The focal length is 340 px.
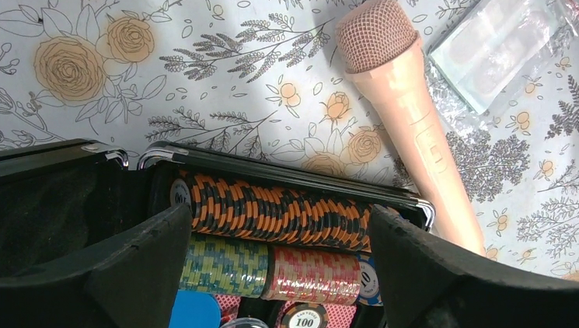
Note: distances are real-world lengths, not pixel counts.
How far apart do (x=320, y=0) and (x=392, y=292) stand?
185mm

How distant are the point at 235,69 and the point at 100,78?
0.277ft

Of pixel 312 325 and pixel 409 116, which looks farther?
pixel 312 325

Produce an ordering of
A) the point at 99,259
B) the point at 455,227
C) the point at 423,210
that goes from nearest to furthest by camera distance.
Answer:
the point at 99,259
the point at 423,210
the point at 455,227

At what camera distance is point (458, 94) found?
25.7 cm

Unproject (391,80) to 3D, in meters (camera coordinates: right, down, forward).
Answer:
(0.060, -0.050, 0.200)

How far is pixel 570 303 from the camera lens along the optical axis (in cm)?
4.5

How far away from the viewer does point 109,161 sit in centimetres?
17.6

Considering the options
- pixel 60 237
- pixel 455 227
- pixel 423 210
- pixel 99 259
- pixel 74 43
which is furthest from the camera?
pixel 455 227

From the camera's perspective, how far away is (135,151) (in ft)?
0.732

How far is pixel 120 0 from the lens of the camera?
194mm

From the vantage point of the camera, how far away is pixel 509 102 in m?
0.275

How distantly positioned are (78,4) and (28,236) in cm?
13.2

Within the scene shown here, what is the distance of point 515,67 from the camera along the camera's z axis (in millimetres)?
260

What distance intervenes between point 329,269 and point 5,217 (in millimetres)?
188

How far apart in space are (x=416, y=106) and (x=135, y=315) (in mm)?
192

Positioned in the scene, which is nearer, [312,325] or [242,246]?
[242,246]

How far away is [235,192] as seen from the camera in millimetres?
209

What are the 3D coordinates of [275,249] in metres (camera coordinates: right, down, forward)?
(-0.010, 0.060, 0.234)

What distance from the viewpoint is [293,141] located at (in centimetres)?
24.5

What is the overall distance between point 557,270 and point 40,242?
1.497 feet

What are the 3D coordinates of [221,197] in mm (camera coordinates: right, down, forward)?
(-42, 20, 205)

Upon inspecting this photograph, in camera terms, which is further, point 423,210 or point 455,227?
point 455,227
